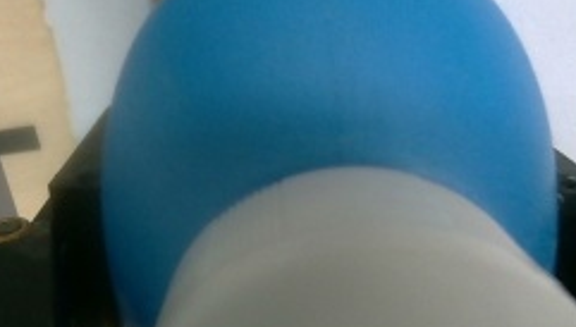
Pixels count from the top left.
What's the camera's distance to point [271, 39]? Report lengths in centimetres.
Point [271, 39] sits about 7.4 centimetres away.
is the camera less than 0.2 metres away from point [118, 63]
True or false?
False.
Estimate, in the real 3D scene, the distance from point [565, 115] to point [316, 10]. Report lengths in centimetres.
Approximately 37.9 centimetres.
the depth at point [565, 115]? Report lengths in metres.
0.397 metres.
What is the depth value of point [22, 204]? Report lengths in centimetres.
Point [22, 204] sits about 45.0 centimetres away.
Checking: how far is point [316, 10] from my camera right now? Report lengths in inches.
Point [316, 10] sits about 3.0 inches away.
